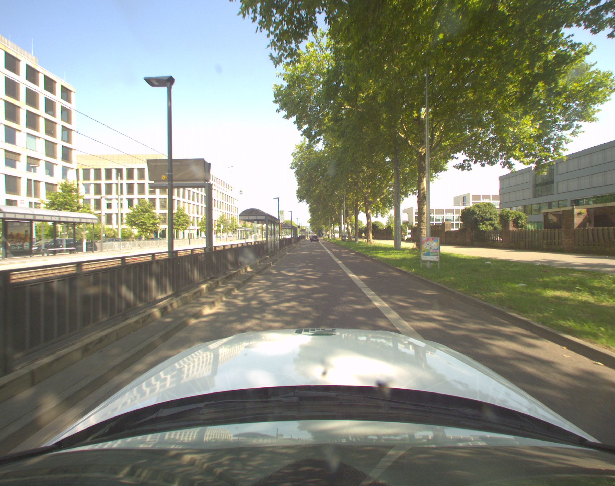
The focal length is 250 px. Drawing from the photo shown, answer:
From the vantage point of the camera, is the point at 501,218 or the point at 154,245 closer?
the point at 501,218

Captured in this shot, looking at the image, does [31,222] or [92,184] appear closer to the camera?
[31,222]

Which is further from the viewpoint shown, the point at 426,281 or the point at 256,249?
the point at 256,249

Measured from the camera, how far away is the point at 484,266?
9344 mm

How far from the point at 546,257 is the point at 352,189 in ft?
72.0

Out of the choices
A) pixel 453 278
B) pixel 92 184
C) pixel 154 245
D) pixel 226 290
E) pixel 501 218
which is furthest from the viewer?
pixel 92 184

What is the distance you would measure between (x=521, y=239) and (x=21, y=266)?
29.7m

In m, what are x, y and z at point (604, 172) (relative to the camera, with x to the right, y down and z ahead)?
(50.53, -11.78, 40.81)

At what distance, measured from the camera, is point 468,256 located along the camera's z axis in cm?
1385

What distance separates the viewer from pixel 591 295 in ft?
17.5

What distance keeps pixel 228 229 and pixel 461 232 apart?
68808mm

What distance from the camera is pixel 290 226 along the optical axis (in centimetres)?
3636

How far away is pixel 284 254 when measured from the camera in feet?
63.4

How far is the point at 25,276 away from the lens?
1113 centimetres

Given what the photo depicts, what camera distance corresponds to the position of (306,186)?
27.7 m

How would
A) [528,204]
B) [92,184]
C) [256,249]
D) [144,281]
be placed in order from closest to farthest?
1. [144,281]
2. [256,249]
3. [528,204]
4. [92,184]

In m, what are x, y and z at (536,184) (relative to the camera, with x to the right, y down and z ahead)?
(50.94, -12.78, 53.63)

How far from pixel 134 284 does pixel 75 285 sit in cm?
365

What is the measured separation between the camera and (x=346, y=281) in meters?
8.08

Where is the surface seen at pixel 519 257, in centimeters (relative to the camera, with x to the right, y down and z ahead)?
(1116, 74, 1290)

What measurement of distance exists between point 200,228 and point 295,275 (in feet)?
213

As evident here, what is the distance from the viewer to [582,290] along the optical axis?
5.57m

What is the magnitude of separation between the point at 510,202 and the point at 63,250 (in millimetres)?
81457
